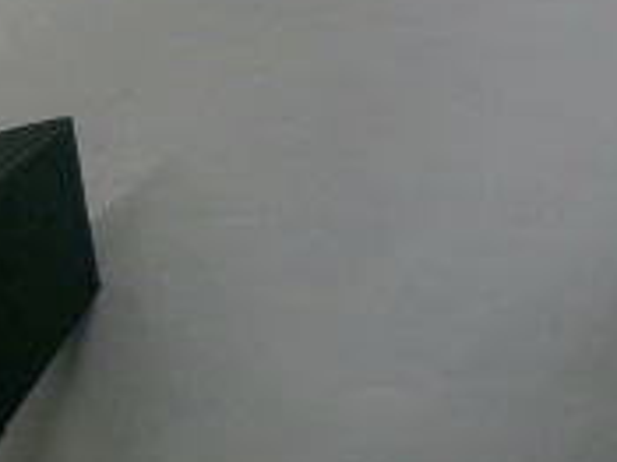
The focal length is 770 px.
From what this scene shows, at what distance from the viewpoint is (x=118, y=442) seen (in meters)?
0.095

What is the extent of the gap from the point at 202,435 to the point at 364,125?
45mm

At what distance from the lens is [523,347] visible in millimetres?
94

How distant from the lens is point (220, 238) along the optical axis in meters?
0.103

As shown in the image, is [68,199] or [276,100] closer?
[68,199]

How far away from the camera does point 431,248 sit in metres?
0.099

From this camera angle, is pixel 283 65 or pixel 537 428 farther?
pixel 283 65

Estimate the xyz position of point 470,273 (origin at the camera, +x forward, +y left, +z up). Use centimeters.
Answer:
(9.8, -2.1, -0.5)

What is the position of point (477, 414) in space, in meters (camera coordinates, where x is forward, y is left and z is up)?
(0.092, -0.020, -0.022)

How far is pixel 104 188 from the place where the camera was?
0.107m

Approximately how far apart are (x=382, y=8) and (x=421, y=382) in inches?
2.18

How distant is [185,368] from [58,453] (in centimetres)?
1.7

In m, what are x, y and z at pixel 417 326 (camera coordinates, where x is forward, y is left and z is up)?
(0.096, -0.014, -0.012)

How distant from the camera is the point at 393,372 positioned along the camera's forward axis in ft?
0.310

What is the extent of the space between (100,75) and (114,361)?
0.041 m

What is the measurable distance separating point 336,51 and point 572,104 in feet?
0.115

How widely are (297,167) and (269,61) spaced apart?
0.057ft

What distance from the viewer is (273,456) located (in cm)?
9.3

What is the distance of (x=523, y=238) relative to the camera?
9.9cm

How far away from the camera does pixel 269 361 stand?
96 mm
